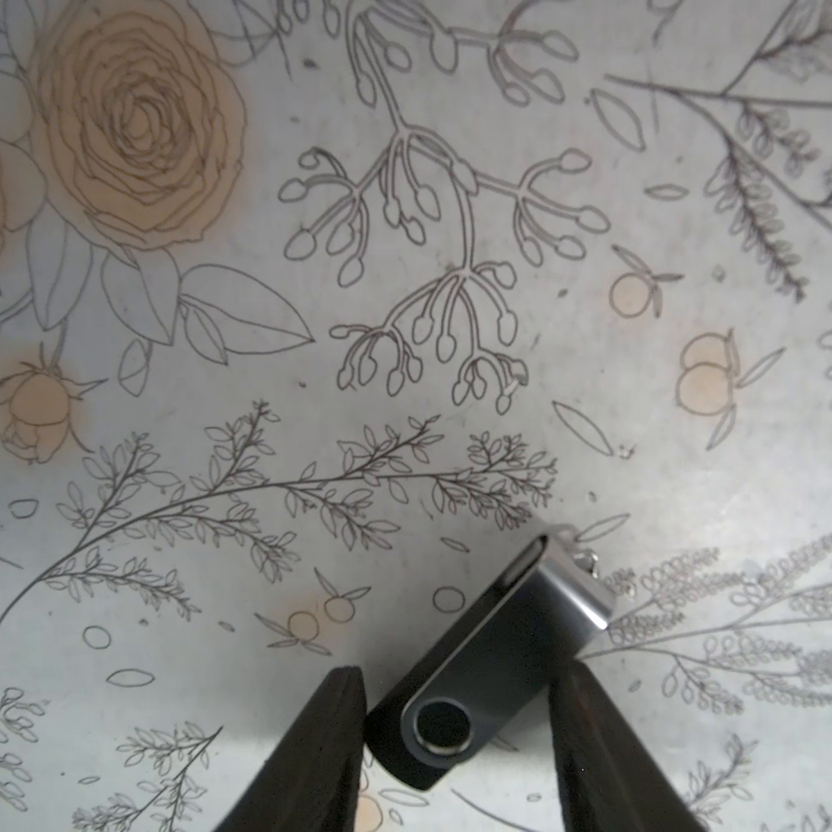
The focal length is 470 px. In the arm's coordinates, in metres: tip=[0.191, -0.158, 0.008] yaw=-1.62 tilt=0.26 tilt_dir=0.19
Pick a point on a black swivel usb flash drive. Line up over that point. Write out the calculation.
Black swivel usb flash drive: at (496, 647)
Spot straight below the gripper: (450, 683)
Error right in the image ≈ 0.008 m
Error up in the image ≈ 0.013 m
Image right, in the arm's axes = (cos(yaw), sin(yaw)) = (cos(-1.62), sin(-1.62)) = (-0.049, -0.999)
Image up, in the arm's axes = (-sin(yaw), cos(yaw)) = (0.999, -0.049)
Move = error right * image right + error up * image up = 0.008 * (-0.049, -0.999) + 0.013 * (0.999, -0.049) = (0.013, -0.009) m
New position = tip + move = (0.191, -0.158) + (0.013, -0.009) = (0.204, -0.167) m
Distance to move = sqrt(0.013^2 + (-0.009)^2) = 0.016 m
Lined up already (within 0.02 m)? 0.016 < 0.02, so yes
